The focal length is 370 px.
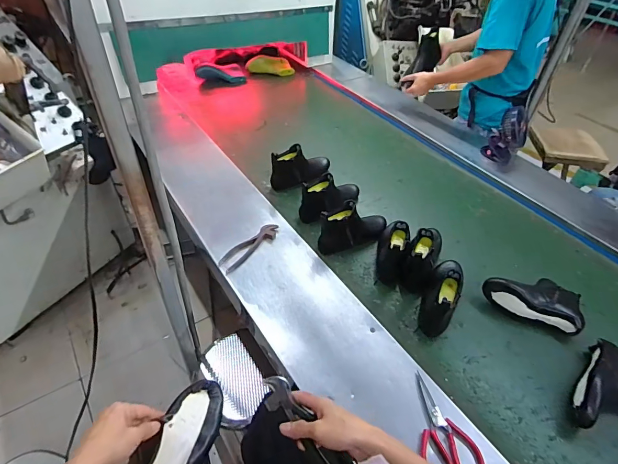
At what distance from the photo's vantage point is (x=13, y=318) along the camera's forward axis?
5.031ft

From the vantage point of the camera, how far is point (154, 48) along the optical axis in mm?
1557

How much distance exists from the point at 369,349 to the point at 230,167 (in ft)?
2.545

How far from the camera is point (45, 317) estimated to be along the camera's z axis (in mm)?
1689

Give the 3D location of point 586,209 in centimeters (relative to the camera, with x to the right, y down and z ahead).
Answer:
(98.0, -8.0, 123.9)

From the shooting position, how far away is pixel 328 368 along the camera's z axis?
0.740 m

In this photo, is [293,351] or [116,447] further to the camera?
[293,351]

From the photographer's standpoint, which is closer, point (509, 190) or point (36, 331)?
point (509, 190)

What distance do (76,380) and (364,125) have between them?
1567 millimetres

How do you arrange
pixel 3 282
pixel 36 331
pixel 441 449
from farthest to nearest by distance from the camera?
pixel 36 331, pixel 3 282, pixel 441 449

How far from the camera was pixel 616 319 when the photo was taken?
0.995 metres

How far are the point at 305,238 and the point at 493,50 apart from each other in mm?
1065

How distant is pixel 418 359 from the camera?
77.4cm

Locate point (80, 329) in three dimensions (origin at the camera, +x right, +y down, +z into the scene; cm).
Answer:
(-95.0, 40.7, 161.9)

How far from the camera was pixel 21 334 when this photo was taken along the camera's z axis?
5.325 ft

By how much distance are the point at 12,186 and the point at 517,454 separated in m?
1.653

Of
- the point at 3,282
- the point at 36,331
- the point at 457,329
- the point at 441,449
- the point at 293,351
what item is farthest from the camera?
the point at 36,331

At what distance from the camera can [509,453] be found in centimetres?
64.6

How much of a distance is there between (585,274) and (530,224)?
0.699 ft

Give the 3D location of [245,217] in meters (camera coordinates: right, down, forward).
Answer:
(-0.181, -0.043, 1.085)

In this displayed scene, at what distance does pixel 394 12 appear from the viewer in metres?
2.243

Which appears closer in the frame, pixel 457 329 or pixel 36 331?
pixel 457 329

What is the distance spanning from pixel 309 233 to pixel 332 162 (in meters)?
0.386
